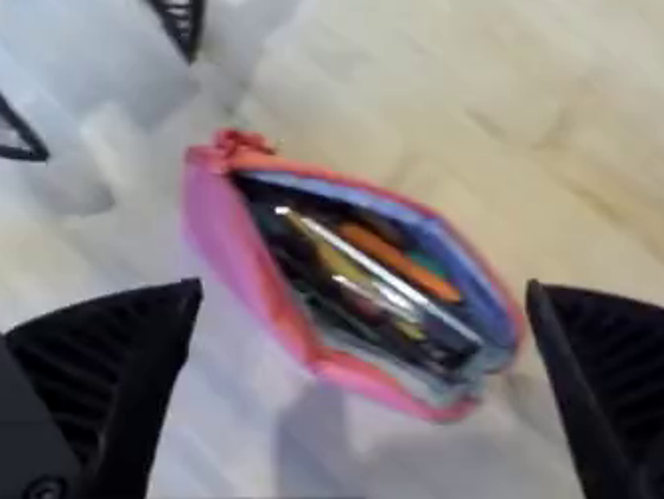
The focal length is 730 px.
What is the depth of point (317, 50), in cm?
50.5
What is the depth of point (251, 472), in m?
0.444
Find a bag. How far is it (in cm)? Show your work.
Location: (380, 301)
Endpoints: (183, 211), (515, 351)
Span in the image = √((515 - 183)² + (351 - 211)²) = 360 px
Physical span ≈ 21.1 cm
Depth = focal length · physical span / span in the image = 730 · 21.1 / 360 = 42.8 cm
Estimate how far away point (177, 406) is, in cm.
45.3
